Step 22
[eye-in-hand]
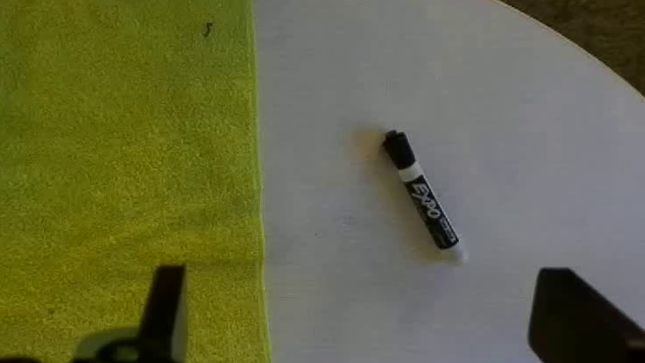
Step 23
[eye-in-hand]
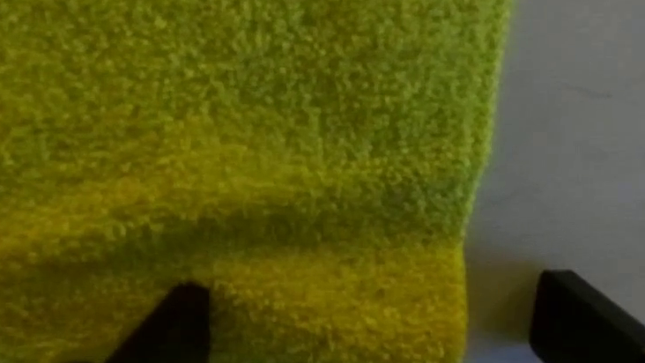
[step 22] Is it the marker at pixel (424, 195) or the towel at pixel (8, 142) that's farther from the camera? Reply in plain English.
Probably the marker.

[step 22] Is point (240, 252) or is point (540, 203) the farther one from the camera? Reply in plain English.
My answer is point (540, 203).

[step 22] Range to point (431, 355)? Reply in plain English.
54.6 cm from the camera.

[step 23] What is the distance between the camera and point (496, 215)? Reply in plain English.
That's 16.0 cm.

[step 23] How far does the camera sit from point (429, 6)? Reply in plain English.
Somewhere near 14.1 cm.

